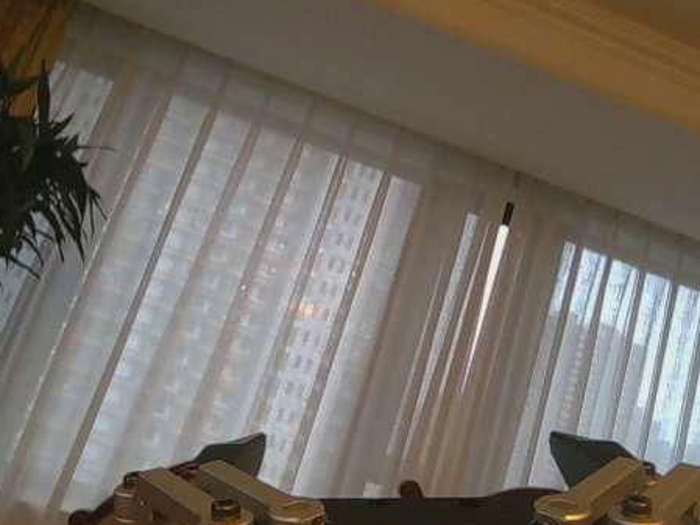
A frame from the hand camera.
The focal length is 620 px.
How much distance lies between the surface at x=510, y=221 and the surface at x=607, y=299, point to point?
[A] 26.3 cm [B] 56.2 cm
[B] 56.2 cm
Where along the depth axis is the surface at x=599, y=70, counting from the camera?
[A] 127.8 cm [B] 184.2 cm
[B] 184.2 cm
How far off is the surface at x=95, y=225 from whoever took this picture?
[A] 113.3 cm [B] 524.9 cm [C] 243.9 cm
[C] 243.9 cm
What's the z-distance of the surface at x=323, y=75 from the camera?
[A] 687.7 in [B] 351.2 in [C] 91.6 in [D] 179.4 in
[C] 91.6 in
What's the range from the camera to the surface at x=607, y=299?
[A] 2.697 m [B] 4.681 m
[A] 2.697 m
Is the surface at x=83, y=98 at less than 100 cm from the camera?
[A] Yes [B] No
[B] No
